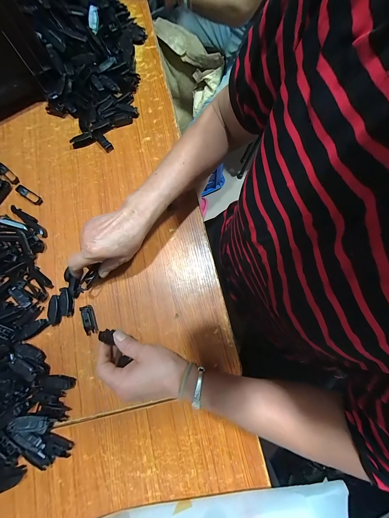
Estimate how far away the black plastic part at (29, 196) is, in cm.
42.4
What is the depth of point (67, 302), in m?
0.364
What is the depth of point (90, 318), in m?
0.354
